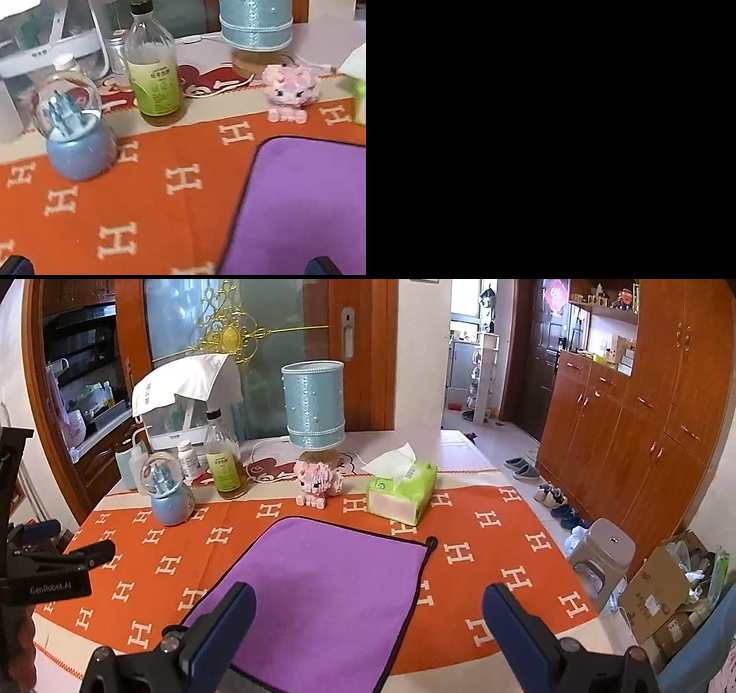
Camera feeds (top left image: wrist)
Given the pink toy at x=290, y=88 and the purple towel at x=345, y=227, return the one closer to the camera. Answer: The purple towel.
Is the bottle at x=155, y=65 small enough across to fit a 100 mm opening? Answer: Yes.
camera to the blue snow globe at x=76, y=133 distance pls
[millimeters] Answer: 412 mm.
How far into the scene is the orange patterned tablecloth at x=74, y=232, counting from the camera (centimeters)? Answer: 40 cm.
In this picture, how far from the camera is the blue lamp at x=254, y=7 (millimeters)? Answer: 456 mm.
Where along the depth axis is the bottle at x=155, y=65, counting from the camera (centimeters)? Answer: 42 cm.
